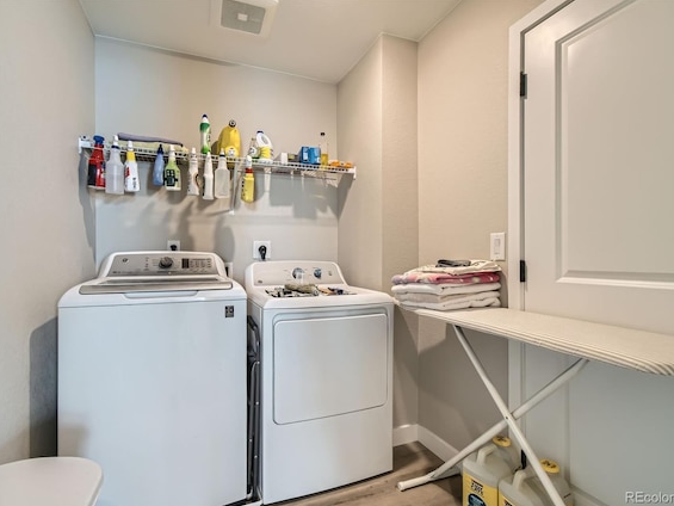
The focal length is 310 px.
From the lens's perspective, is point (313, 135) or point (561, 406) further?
point (313, 135)

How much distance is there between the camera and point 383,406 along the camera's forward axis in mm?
1587

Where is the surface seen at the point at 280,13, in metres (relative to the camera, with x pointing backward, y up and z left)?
(-1.65, 1.30, 0.31)

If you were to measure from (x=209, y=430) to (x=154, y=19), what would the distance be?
2148mm

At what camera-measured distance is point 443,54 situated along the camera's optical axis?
1760mm

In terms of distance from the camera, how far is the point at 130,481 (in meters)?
1.14

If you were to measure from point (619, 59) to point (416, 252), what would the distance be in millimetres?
1165

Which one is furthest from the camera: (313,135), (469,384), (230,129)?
(313,135)

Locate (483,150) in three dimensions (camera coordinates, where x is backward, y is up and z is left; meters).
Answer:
(-1.53, 0.50, -0.71)

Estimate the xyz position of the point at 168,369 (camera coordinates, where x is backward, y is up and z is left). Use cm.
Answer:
(-120, -47, 68)

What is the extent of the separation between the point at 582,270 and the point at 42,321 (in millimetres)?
2076

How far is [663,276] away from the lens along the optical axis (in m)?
0.97

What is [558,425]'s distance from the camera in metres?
1.23

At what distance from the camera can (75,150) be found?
147 cm

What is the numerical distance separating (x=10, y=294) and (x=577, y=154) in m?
2.04

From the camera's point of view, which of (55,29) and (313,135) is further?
(313,135)

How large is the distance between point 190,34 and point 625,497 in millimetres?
2871

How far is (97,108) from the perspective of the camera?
5.76 ft

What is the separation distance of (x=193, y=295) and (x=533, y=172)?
152 centimetres

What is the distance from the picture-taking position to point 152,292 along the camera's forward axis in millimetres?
1201

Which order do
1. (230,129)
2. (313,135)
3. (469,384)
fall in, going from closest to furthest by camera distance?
(469,384) → (230,129) → (313,135)

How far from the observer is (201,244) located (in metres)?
1.95
